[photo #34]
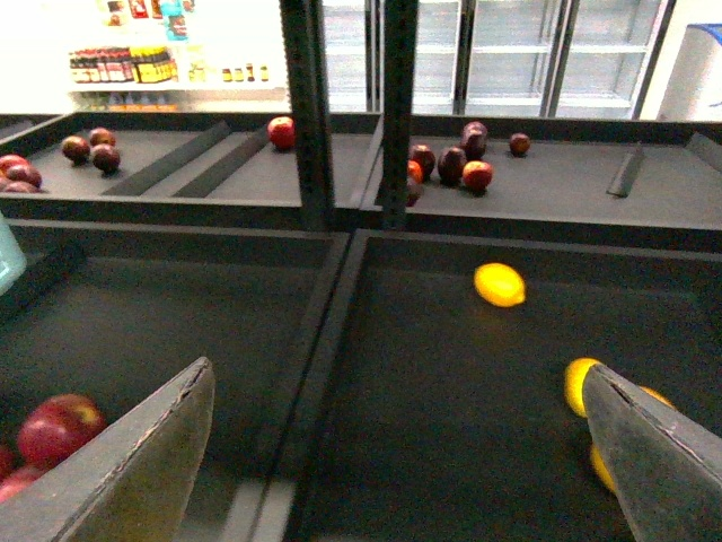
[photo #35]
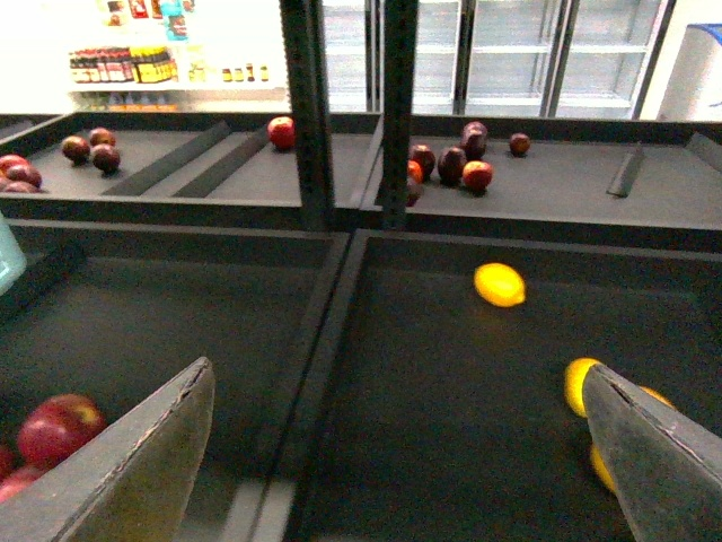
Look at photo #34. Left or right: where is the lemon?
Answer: right
